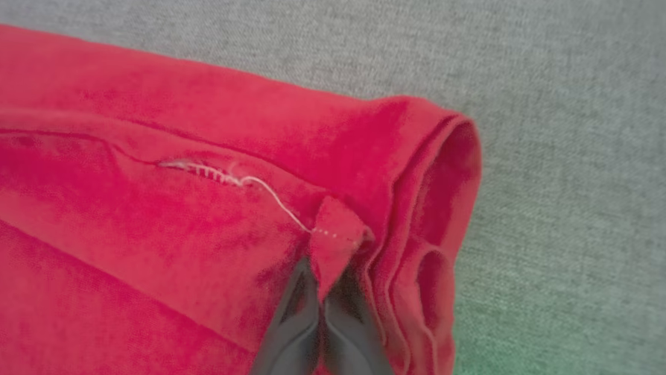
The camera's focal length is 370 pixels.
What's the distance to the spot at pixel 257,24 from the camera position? 13.1 centimeters
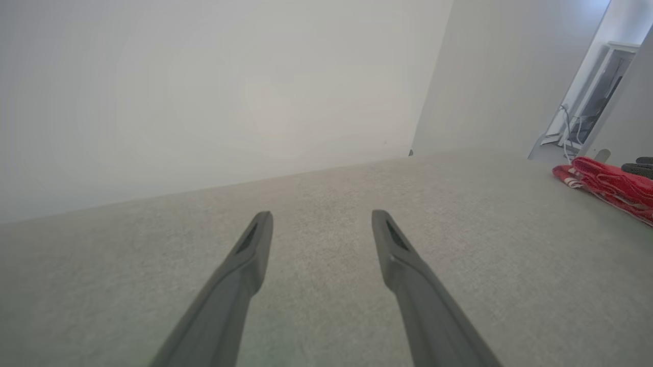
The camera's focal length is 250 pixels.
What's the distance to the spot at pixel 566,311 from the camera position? 17.4 centimeters
